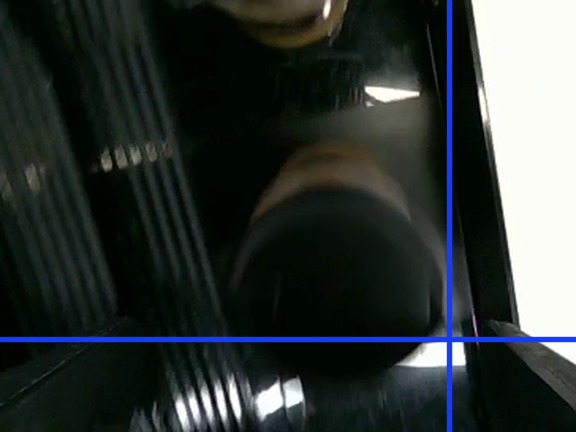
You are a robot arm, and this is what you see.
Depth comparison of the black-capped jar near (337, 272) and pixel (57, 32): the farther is pixel (57, 32).
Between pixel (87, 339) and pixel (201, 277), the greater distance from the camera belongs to pixel (201, 277).
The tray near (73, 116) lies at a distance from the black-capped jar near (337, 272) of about 129 millimeters.
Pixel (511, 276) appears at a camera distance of 213 millimeters.
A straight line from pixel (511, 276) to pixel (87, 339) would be 147 millimeters long.
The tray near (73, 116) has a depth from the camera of 205 millimeters.
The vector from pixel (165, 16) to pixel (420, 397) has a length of 155 millimeters.
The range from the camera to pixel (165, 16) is 199 millimeters.
